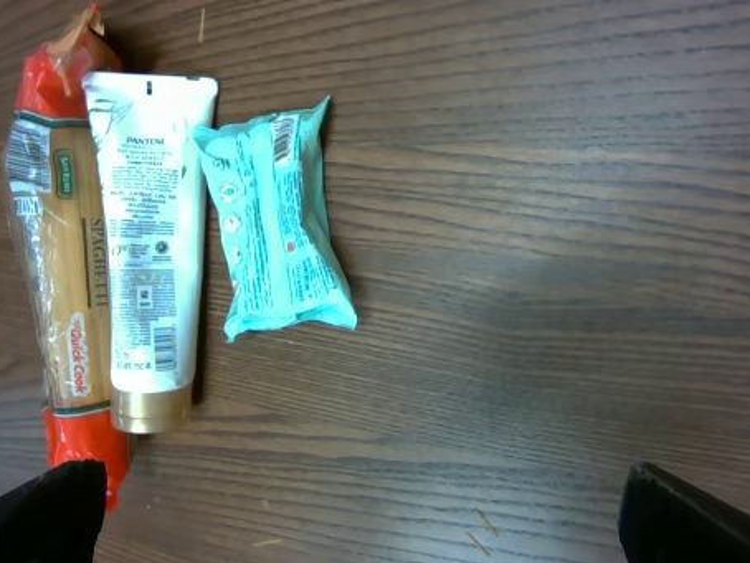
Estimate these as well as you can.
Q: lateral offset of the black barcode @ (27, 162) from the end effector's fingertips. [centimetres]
left: 19.4
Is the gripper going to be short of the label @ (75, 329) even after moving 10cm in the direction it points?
Yes
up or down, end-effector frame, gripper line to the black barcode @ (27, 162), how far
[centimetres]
up: 1.3
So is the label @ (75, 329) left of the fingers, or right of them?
left
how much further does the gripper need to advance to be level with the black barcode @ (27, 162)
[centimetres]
24.0
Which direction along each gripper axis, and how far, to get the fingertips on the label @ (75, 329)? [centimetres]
left: 17.3, down: 8.2 and forward: 21.2
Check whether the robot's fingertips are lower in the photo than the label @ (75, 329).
Yes
